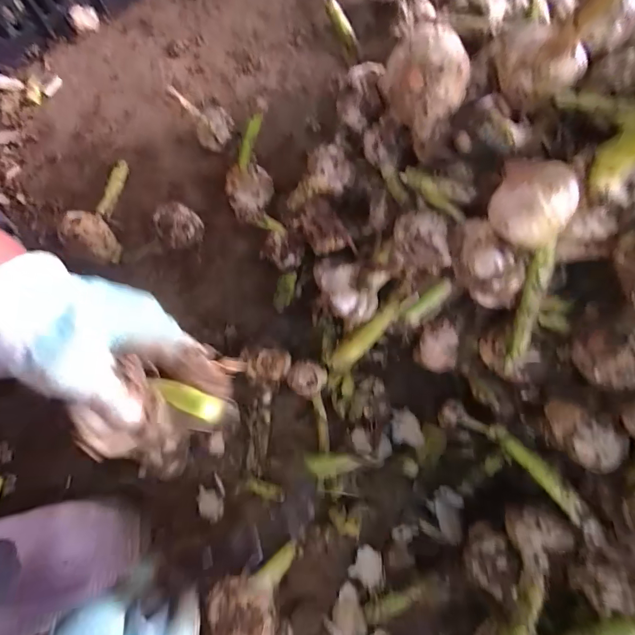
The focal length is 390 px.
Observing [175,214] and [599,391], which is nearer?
[599,391]

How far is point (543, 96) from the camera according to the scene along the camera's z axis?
0.795 feet

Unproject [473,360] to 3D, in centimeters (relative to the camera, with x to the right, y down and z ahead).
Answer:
(13.4, 3.7, 33.2)

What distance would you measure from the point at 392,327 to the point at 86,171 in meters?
0.392

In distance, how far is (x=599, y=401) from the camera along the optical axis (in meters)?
0.259

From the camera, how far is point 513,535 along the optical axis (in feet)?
1.027

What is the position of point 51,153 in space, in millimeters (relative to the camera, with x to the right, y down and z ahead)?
(-308, -190, 448)

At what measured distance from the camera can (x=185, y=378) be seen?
0.704ft

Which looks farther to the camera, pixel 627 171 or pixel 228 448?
pixel 228 448

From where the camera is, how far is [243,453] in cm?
37.0

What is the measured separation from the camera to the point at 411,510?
359 mm

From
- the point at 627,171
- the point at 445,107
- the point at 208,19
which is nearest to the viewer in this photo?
the point at 627,171

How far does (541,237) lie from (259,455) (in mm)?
295

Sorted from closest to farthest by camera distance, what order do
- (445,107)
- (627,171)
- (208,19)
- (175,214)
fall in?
(627,171) → (445,107) → (175,214) → (208,19)

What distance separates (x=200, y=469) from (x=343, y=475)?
5.44 inches

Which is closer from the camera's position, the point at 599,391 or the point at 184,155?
the point at 599,391

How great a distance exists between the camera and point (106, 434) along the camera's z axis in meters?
0.207

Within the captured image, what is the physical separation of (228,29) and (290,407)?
48.0 cm

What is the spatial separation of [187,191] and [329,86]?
0.217m

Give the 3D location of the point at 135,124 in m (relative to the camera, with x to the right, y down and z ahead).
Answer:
(-0.219, -0.231, 0.465)

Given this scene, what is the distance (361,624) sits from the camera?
1.088 ft

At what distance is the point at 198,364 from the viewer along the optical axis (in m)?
0.218

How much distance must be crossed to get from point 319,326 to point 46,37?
481 mm
